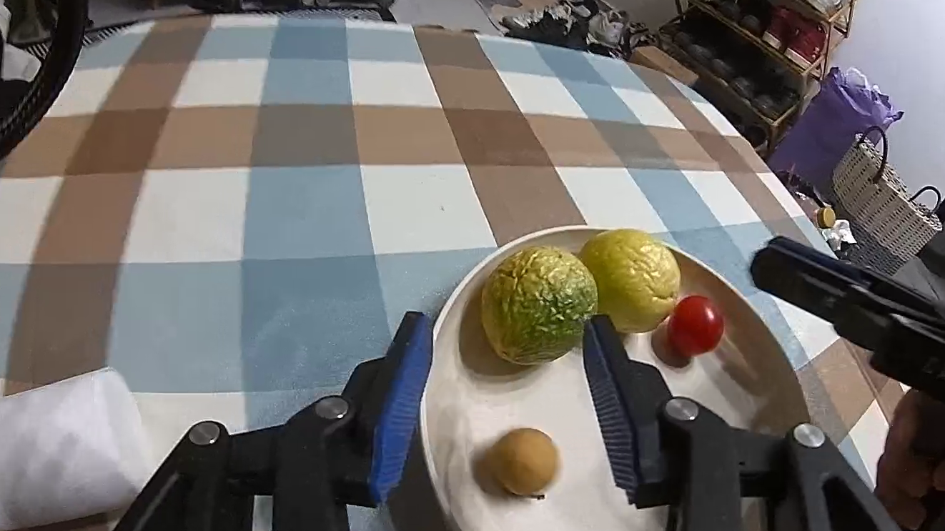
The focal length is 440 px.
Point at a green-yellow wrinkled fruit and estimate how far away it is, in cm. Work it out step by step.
Pixel: (632, 267)
Edges: (617, 229), (652, 329)
Size in the image = sqrt((652 - 617)**2 + (329 - 229)**2) = 106 px
Real size ~ 4.9 cm
Distance from the camera = focal length * real size / size in the image = 440 * 4.9 / 106 = 20.3 cm
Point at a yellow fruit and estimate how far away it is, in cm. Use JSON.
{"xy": [525, 457], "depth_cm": 13.4}
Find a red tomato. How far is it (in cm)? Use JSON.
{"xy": [696, 325], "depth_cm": 20.2}
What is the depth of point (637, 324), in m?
0.188
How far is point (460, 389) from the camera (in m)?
0.162
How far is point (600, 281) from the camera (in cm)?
19.0
